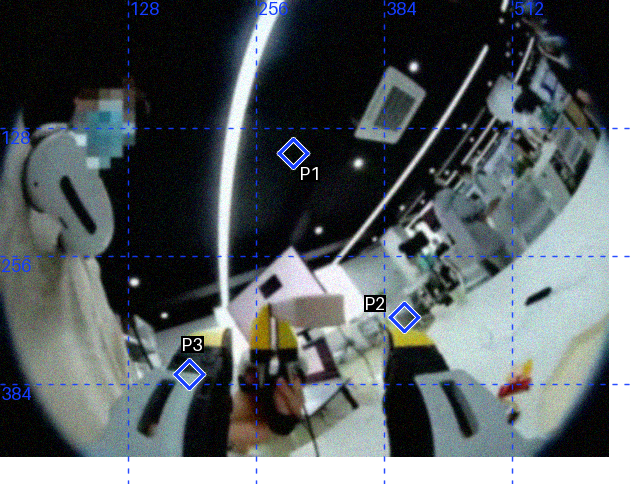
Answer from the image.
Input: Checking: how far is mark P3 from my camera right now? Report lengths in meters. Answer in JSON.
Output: {"answer_m": 0.06}
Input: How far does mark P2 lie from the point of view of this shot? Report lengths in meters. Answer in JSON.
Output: {"answer_m": 3.38}
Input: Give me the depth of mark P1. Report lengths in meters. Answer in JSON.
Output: {"answer_m": 2.27}
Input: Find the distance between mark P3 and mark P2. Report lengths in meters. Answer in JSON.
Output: {"answer_m": 4.12}
